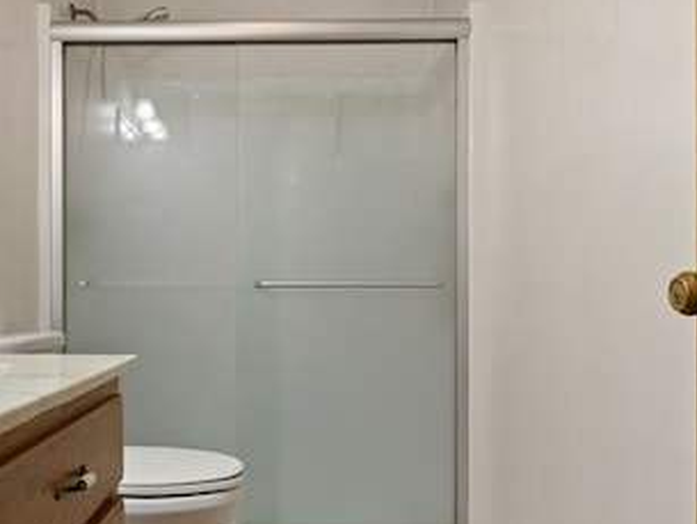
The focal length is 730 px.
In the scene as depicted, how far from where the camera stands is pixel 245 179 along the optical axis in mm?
2422

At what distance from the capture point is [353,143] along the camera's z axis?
2.46 meters

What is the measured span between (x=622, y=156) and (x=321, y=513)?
1512 mm

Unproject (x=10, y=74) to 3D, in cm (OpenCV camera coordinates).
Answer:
(-96, -53, 202)

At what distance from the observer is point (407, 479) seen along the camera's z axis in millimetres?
2377

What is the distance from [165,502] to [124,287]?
104 centimetres

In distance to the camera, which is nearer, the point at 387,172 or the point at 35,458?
the point at 35,458

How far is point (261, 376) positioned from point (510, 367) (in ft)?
2.69

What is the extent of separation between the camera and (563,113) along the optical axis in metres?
1.71

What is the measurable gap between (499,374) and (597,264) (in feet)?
2.39

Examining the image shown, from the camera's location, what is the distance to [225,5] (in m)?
3.07

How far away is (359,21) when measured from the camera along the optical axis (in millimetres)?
2391

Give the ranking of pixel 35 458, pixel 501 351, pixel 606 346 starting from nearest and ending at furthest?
pixel 35 458
pixel 606 346
pixel 501 351

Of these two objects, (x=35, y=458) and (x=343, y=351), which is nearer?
(x=35, y=458)

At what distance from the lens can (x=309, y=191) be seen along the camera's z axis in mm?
2440

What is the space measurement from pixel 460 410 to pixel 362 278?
0.53 metres

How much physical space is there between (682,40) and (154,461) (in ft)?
4.51

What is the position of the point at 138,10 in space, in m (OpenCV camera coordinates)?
(-0.88, -1.03, 3.04)

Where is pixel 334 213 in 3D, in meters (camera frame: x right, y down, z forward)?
(-0.05, -0.15, 2.44)

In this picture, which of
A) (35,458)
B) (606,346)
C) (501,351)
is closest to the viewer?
(35,458)

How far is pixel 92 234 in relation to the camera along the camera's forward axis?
2.36 meters

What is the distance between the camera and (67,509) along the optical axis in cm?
78

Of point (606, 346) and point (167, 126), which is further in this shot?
point (167, 126)
